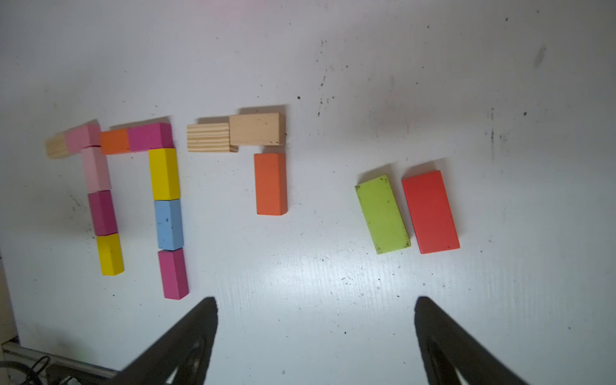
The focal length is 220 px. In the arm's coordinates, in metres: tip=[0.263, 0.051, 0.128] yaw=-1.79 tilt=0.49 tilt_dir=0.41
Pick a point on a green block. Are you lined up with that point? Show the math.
Green block: at (375, 194)
Where the gripper would land: (352, 234)
Offset right in the picture ≈ 0.021 m
Offset up in the picture ≈ 0.039 m
Picture right, in the arm's axes = (cos(yaw), sin(yaw)) = (cos(-1.79), sin(-1.79)) = (-0.217, -0.976)
Picture up, in the arm's axes = (-sin(yaw), cos(yaw)) = (0.976, -0.217)
Move = offset right × picture right + offset up × picture up = 0.021 × (-0.217, -0.976) + 0.039 × (0.976, -0.217) = (0.034, -0.029) m
New position = tip + move = (0.263, 0.051) + (0.034, -0.029) = (0.297, 0.022) m
Length of the move = √(0.034² + (-0.029)²) = 0.045 m
Lined up (within 0.02 m)? 0.045 ≥ 0.02, so no
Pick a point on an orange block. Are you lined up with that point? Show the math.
Orange block: at (270, 163)
Where the gripper would land: (352, 234)
Offset right in the picture ≈ -0.082 m
Offset up in the picture ≈ 0.066 m
Picture right, in the arm's axes = (cos(yaw), sin(yaw)) = (cos(-1.79), sin(-1.79)) = (-0.217, -0.976)
Picture up, in the arm's axes = (-sin(yaw), cos(yaw)) = (0.976, -0.217)
Move = offset right × picture right + offset up × picture up = -0.082 × (-0.217, -0.976) + 0.066 × (0.976, -0.217) = (0.082, 0.066) m
New position = tip + move = (0.263, 0.051) + (0.082, 0.066) = (0.345, 0.117) m
Length of the move = √(0.082² + 0.066²) = 0.105 m
Lined up (within 0.02 m)? 0.105 ≥ 0.02, so no
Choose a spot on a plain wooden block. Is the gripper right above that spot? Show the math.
Plain wooden block: at (255, 129)
Where the gripper would land: (352, 234)
Offset right in the picture ≈ -0.099 m
Offset up in the picture ≈ 0.099 m
Picture right, in the arm's axes = (cos(yaw), sin(yaw)) = (cos(-1.79), sin(-1.79)) = (-0.217, -0.976)
Picture up, in the arm's axes = (-sin(yaw), cos(yaw)) = (0.976, -0.217)
Move = offset right × picture right + offset up × picture up = -0.099 × (-0.217, -0.976) + 0.099 × (0.976, -0.217) = (0.118, 0.075) m
New position = tip + move = (0.263, 0.051) + (0.118, 0.075) = (0.381, 0.126) m
Length of the move = √(0.118² + 0.075²) = 0.140 m
Lined up (within 0.02 m)? 0.140 ≥ 0.02, so no
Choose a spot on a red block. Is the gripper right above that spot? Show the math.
Red block: at (424, 187)
Where the gripper would land: (352, 234)
Offset right in the picture ≈ 0.060 m
Offset up in the picture ≈ 0.046 m
Picture right, in the arm's axes = (cos(yaw), sin(yaw)) = (cos(-1.79), sin(-1.79)) = (-0.217, -0.976)
Picture up, in the arm's axes = (-sin(yaw), cos(yaw)) = (0.976, -0.217)
Move = offset right × picture right + offset up × picture up = 0.060 × (-0.217, -0.976) + 0.046 × (0.976, -0.217) = (0.032, -0.069) m
New position = tip + move = (0.263, 0.051) + (0.032, -0.069) = (0.295, -0.018) m
Length of the move = √(0.032² + (-0.069)²) = 0.076 m
Lined up (within 0.02 m)? 0.076 ≥ 0.02, so no
